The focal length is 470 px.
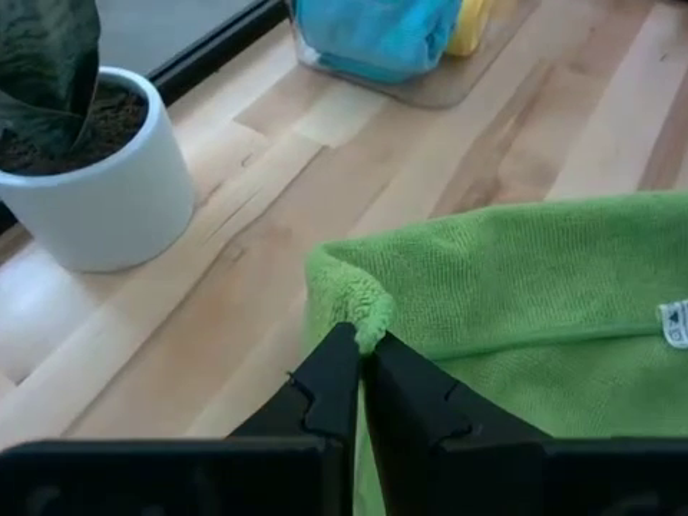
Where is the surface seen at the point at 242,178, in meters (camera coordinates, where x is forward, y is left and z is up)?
(0.308, 0.068, 0.053)

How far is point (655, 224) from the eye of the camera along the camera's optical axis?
210 mm

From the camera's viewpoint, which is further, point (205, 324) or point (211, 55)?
point (211, 55)

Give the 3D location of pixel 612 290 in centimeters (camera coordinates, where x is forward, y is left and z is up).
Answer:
(21.6, -12.1, -1.5)

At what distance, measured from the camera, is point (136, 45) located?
0.377 metres

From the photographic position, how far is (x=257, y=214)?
28.9 cm

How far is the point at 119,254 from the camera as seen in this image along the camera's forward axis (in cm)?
25.3

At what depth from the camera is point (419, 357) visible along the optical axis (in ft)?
0.283

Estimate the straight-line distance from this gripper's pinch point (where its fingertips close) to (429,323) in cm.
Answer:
10.0

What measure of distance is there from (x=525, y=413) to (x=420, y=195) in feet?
0.475

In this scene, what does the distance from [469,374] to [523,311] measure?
1.49 inches

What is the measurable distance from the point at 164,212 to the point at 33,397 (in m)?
0.116

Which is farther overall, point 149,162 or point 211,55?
point 211,55

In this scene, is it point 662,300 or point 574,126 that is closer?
point 662,300

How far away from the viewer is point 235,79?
1.214ft

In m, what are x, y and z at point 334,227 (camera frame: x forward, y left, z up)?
(0.283, 0.006, 0.019)

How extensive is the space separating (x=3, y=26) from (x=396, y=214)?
0.686 feet

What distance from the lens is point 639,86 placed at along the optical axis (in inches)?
14.12

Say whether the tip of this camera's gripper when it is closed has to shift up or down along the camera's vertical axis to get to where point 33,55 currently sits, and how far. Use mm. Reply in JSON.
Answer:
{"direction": "up", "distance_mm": 97}

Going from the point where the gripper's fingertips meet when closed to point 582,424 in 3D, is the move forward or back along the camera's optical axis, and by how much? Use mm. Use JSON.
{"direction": "forward", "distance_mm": 93}

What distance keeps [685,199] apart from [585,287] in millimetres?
56

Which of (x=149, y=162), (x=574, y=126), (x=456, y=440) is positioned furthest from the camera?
(x=574, y=126)

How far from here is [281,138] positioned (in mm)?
330

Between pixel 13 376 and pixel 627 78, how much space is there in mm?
454

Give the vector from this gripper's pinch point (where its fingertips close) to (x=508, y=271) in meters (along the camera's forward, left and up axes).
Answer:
(0.104, -0.070, 0.014)

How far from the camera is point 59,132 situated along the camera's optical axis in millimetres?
212

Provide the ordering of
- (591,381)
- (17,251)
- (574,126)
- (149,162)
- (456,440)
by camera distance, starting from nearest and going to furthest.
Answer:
(456,440), (591,381), (149,162), (17,251), (574,126)
